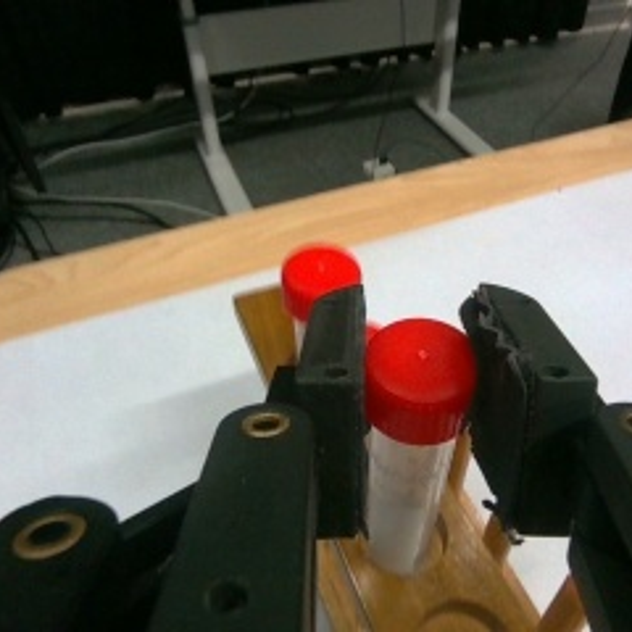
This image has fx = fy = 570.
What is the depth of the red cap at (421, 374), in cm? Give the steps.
Physical size ≈ 2.3 cm
Opposite edges: (421, 319), (421, 443)
Apparent size = 443 − 319 = 124 px
Distance from the camera = focal length × physical size / apparent size = 570 × 2.3 / 124 = 10.6 cm
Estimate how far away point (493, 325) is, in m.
0.09
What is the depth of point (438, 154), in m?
1.73
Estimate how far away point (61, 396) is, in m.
0.28
